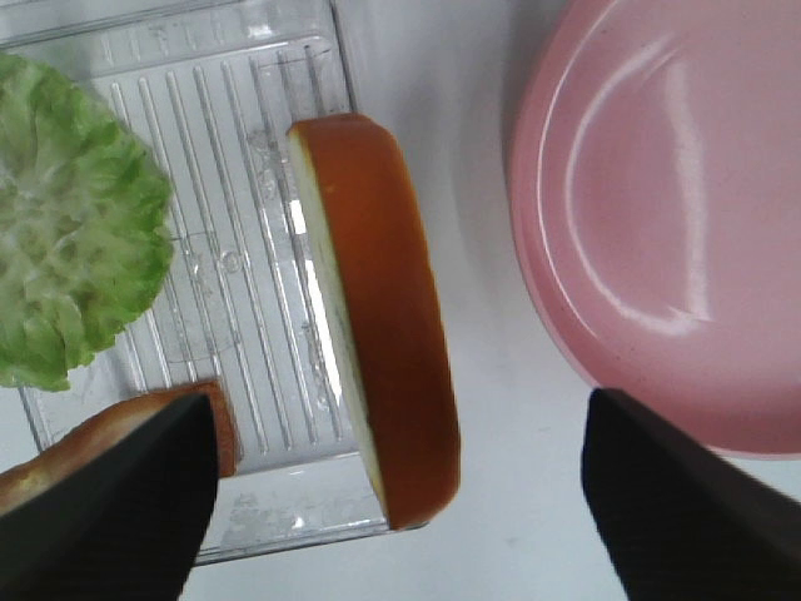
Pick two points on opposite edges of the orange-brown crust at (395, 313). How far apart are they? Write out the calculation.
Real size ≈ 1.8 cm
Endpoints: (350, 325), (436, 304)
Size in the image = √((436 - 350)² + (325 - 304)²) = 89 px
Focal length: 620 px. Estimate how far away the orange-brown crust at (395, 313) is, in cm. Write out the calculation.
Distance = focal length · real size / size in the image = 620 · 1.8 / 89 = 12.5 cm
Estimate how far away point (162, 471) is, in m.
0.095
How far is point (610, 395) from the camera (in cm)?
11.4
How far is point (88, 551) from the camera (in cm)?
7.3
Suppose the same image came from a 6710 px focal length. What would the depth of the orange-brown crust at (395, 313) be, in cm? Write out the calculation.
Distance = focal length · real size / size in the image = 6710 · 1.8 / 89 = 135.7 cm
